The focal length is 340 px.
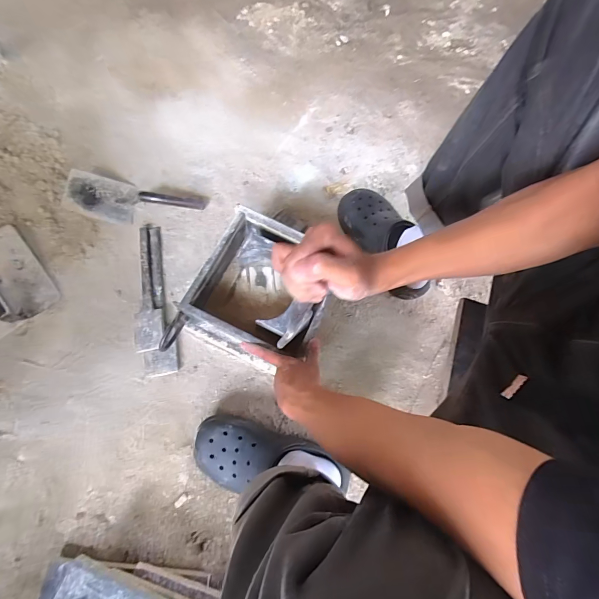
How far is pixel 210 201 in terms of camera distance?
0.776 m

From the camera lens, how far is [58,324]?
0.685m

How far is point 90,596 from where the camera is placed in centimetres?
47.8

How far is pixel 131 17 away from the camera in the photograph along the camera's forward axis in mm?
1044

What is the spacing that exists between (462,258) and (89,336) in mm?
691

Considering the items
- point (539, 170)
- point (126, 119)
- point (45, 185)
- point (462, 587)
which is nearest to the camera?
point (462, 587)

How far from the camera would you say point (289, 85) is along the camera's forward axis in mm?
912

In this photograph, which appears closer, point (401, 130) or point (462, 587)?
point (462, 587)

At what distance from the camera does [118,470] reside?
60.4 cm

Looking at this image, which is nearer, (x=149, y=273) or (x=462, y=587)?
(x=462, y=587)

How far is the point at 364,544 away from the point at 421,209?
0.535 meters

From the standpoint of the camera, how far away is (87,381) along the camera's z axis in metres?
0.656

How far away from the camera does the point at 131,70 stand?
905 mm

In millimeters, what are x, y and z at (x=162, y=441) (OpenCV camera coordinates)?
(-252, 262, 621)

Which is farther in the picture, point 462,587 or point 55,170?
point 55,170

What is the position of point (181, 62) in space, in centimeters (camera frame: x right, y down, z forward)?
(-31.9, -63.8, 90.9)

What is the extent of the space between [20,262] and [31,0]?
90.9cm

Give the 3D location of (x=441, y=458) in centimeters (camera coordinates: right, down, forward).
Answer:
(8.9, 10.0, 21.1)

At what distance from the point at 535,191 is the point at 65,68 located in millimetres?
1134

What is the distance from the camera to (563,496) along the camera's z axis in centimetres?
15.9

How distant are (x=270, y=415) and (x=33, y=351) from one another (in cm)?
48.5

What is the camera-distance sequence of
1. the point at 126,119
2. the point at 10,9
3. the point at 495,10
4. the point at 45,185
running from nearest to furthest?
the point at 45,185 → the point at 126,119 → the point at 10,9 → the point at 495,10

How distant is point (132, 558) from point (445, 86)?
1.334 m
